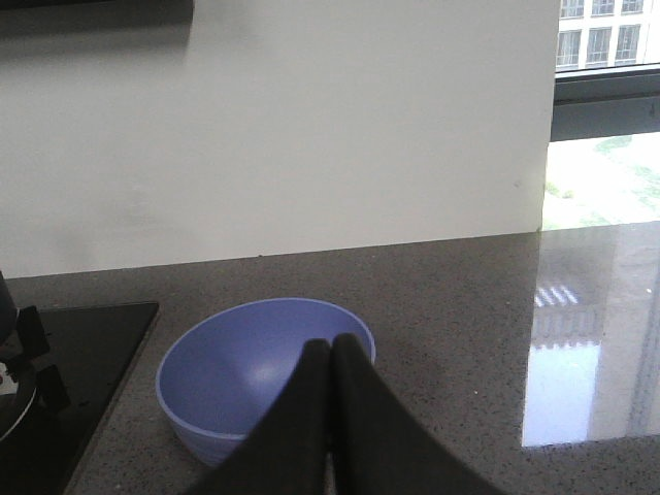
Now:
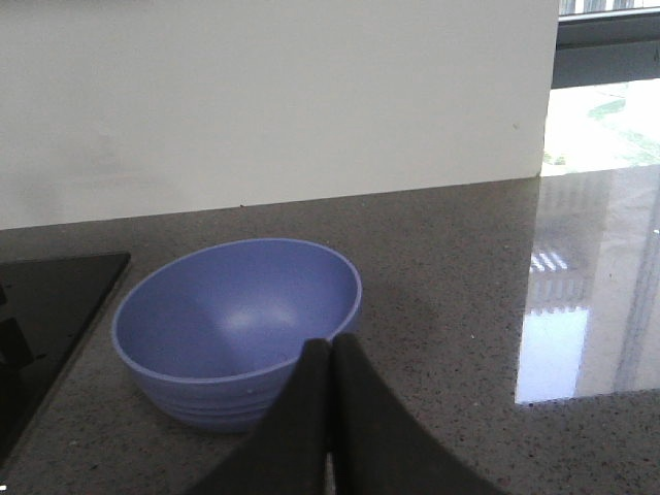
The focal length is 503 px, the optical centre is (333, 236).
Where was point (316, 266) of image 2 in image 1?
[334, 326]
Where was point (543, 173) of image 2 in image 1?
[544, 228]
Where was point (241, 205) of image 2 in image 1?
[260, 255]
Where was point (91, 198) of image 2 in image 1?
[121, 247]
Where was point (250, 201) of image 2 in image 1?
[268, 251]
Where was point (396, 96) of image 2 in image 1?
[405, 158]
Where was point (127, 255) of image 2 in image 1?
[155, 305]
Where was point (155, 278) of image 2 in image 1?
[190, 337]
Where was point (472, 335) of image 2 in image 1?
[476, 391]
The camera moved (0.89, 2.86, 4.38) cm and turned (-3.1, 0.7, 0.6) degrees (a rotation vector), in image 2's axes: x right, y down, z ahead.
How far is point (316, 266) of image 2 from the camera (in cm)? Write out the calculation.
Same point in image 1: (334, 326)
Lens distortion: small
Corrected for the turn = (334, 326) rotated by (3.1, -0.7, -0.6) degrees = (329, 298)
Disparity in y = 298 - 266 = 32 px
Pixels from centre = 298 - 236 = 62 px
Depth = (focal length * move down - pixels from centre * move ahead) / disparity = (503 * 2.86 - 62 * 4.38) / 32 = (1438.58 - 271.56) / 32 = 1167.02 / 32 = 36.5 cm
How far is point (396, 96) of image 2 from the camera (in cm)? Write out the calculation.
Same point in image 1: (405, 158)
Lens distortion: small
Corrected for the turn = (405, 158) rotated by (3.1, -0.7, -0.6) degrees = (398, 129)
Disparity in y = 129 - 96 = 33 px
Pixels from centre = 129 - 236 = -107 px
Depth = (focal length * move down - pixels from centre * move ahead) / disparity = (503 * 2.86 - (-107) * 4.38) / 33 = (1438.58 - (-468.66)) / 33 = 1907.24 / 33 = 57.8 cm
